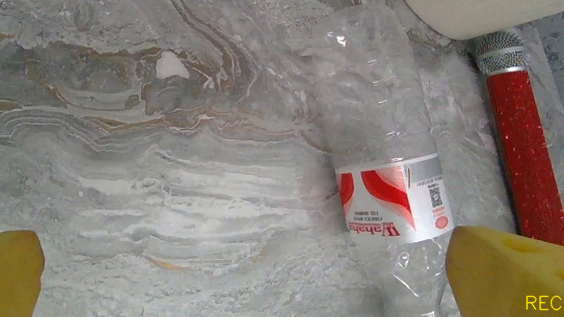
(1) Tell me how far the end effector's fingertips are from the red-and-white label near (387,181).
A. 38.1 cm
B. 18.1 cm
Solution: B.
